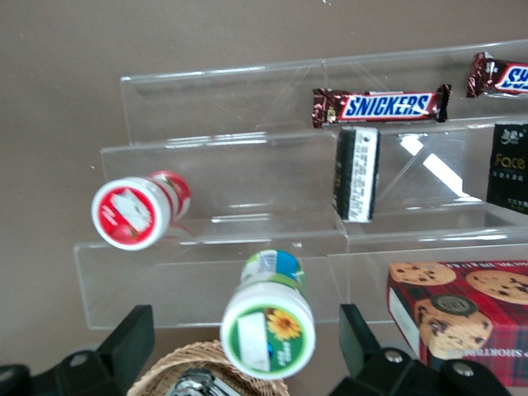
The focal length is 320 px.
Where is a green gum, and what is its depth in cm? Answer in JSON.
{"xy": [268, 330], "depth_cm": 18.0}
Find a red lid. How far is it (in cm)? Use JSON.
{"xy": [132, 211], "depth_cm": 23.7}
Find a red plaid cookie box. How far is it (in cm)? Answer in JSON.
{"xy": [462, 309], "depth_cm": 18.7}
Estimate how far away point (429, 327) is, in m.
0.182
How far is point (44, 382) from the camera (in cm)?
9.5
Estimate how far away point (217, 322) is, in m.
0.274
